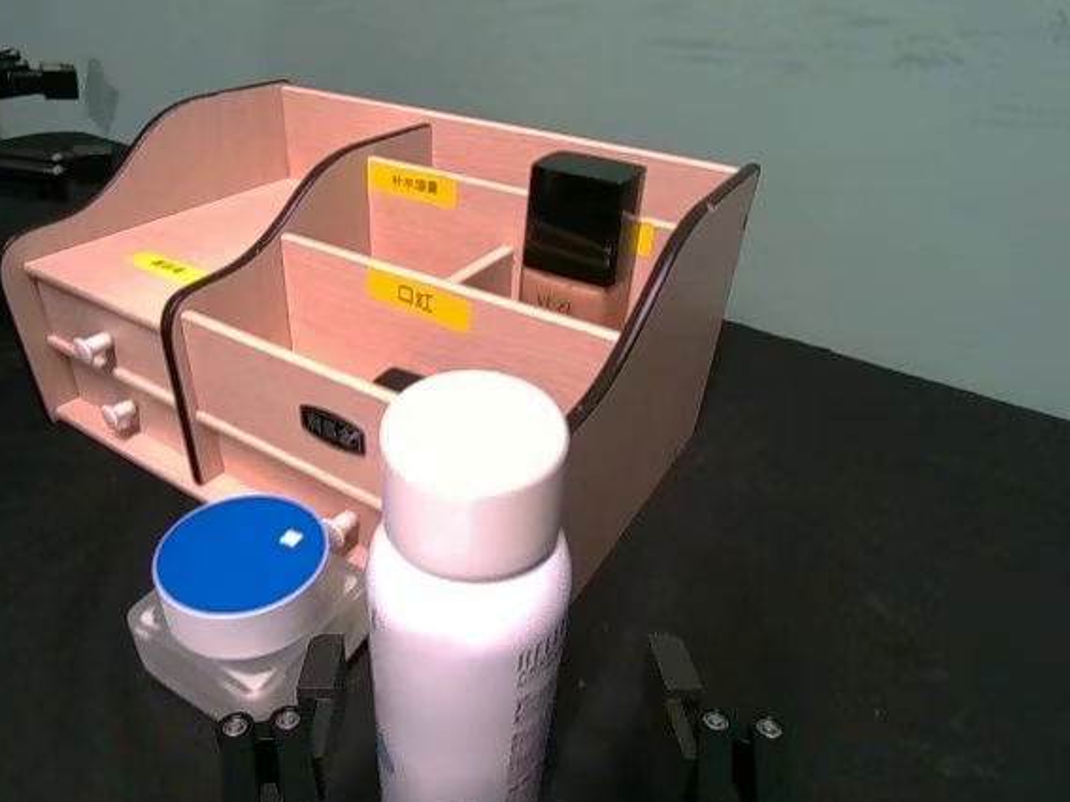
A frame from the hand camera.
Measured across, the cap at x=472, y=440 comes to 3.2 centimetres.
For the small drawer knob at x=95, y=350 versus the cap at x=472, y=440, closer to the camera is the cap.
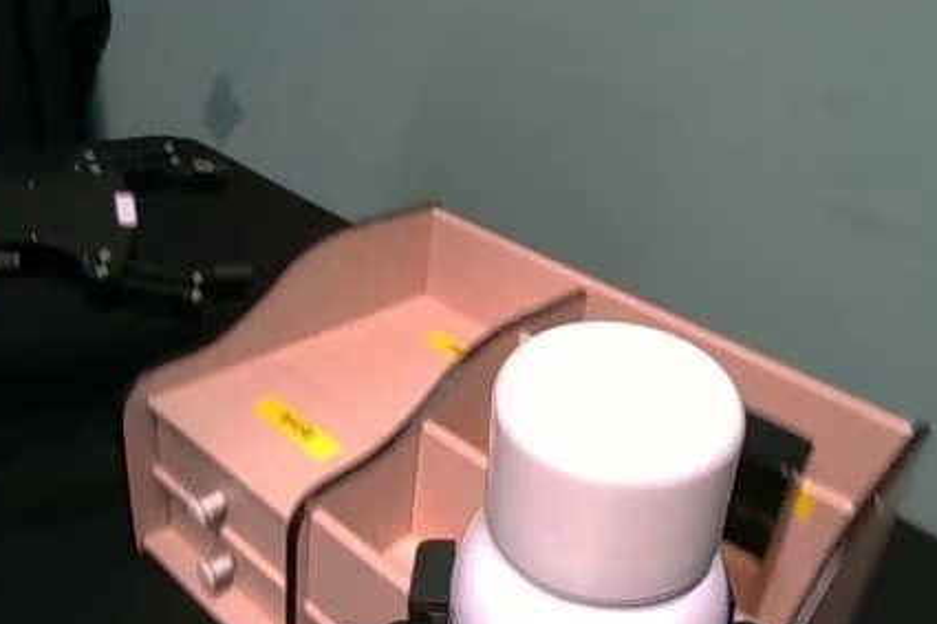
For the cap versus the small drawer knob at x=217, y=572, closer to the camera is the cap.
